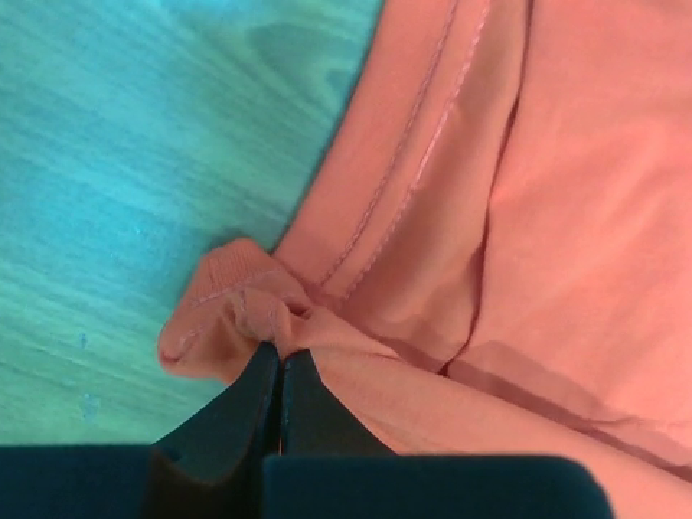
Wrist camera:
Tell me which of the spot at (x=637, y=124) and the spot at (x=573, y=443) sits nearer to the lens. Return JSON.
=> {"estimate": "spot at (x=637, y=124)"}
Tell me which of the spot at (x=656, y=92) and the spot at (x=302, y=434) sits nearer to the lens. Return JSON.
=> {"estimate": "spot at (x=302, y=434)"}
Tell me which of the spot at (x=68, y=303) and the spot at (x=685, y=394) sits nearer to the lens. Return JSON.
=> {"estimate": "spot at (x=68, y=303)"}
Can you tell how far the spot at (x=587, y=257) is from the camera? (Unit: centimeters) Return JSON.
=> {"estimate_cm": 18.3}
